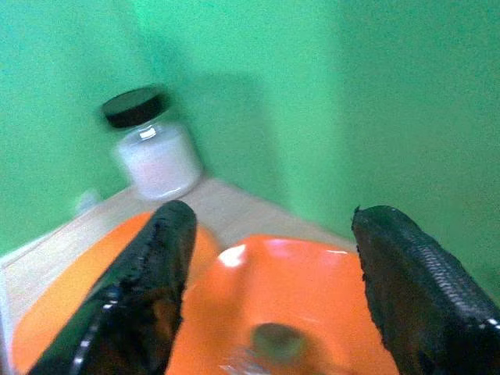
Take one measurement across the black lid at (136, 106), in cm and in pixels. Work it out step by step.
True size: about 8.7 cm
Edge pixels: (107, 118), (165, 95)
Size in pixels = sqrt((165 - 107)^2 + (118 - 95)^2) = 62 px
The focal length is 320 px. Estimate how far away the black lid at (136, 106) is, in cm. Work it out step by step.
Distance = focal length * true size / size in pixels = 320 * 8.7 / 62 = 44.9 cm
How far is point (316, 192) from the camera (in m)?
0.352
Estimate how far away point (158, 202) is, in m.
0.500
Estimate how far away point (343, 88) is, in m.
0.251
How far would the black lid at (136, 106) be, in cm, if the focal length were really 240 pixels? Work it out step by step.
Distance = focal length * true size / size in pixels = 240 * 8.7 / 62 = 33.7 cm
